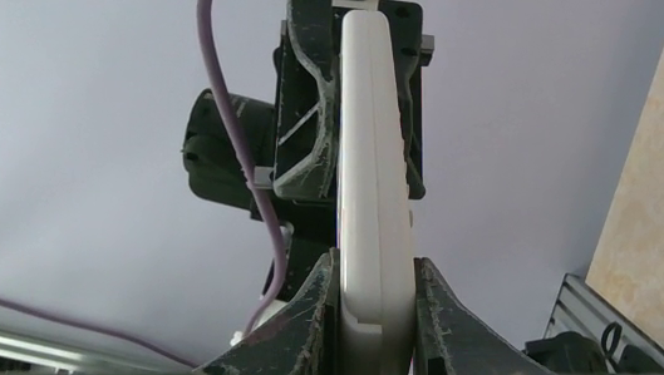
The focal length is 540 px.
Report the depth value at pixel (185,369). 0.820 metres
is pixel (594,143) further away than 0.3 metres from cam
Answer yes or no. Yes
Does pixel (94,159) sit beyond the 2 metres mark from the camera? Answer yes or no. No
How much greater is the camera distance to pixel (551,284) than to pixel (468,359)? 0.695 metres
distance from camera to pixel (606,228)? 0.692 metres
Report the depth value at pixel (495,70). 0.728 metres
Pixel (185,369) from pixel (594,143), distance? 0.677 metres
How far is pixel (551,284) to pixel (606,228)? 0.127 metres
